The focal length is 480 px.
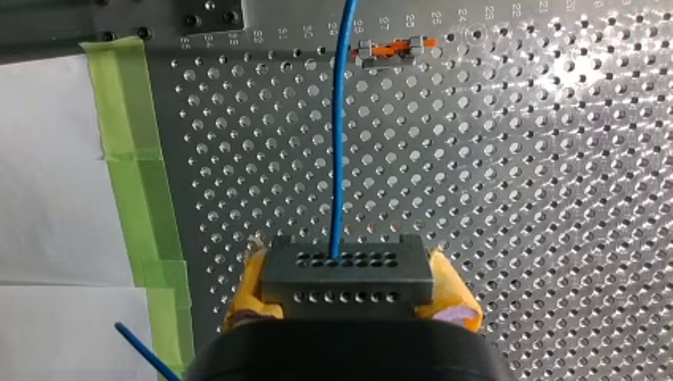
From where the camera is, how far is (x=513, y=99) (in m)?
0.38

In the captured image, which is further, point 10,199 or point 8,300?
point 8,300

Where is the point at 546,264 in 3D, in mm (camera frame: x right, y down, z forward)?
(180, 52, 414)

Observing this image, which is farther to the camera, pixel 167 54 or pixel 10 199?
pixel 10 199

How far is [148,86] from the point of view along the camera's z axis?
0.40m

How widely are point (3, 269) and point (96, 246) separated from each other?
0.10 metres

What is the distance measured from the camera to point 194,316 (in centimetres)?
45.0

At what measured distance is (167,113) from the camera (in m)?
0.40

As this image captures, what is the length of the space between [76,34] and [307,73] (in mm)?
192

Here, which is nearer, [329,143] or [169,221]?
[329,143]

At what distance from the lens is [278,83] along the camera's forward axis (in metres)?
0.39

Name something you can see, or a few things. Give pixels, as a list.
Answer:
- blue cable (340, 135)
- dark grey connector block (346, 265)
- orange-and-metal clip (394, 51)

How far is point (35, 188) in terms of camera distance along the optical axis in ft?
1.40

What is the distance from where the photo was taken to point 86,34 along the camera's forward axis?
392 mm

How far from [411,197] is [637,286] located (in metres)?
0.21

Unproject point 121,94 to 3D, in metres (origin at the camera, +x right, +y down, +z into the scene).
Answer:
(-0.181, -0.091, 0.400)

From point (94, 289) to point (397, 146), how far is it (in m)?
0.31

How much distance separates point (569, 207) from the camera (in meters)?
0.40
